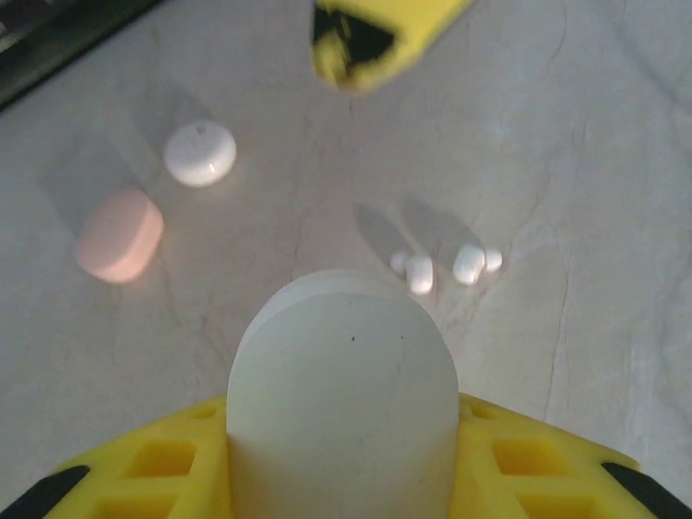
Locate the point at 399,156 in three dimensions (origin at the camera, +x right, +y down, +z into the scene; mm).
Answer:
(39, -68, 276)

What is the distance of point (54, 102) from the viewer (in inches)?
14.28

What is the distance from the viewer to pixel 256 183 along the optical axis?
28.6 centimetres

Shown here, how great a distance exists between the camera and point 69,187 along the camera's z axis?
1.030 feet

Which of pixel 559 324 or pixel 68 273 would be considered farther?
pixel 68 273

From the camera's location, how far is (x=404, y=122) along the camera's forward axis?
28.7cm

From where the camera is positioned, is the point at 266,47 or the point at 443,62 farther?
the point at 266,47

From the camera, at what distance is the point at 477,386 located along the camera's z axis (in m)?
0.207

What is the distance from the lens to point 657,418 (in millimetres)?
188

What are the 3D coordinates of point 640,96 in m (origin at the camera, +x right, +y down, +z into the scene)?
(0.190, -0.104, 0.265)

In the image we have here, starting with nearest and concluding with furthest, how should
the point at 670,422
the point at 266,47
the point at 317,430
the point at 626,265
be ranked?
the point at 317,430 < the point at 670,422 < the point at 626,265 < the point at 266,47

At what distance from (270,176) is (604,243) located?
0.670 ft

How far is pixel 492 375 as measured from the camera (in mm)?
208

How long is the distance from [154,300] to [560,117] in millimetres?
280

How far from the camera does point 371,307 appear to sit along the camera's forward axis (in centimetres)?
6.7

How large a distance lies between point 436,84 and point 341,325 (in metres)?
0.276

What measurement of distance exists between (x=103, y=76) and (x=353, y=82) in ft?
1.139

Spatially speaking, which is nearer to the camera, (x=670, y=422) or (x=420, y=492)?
(x=420, y=492)

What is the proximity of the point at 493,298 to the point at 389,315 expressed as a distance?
0.174 metres

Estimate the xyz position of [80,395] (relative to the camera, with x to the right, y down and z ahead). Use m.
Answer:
(-0.148, 0.077, 0.240)

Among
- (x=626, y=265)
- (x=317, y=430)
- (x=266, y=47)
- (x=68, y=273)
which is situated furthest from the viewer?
(x=266, y=47)

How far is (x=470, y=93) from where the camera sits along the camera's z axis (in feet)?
0.948

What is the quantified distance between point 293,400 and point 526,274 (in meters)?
0.194
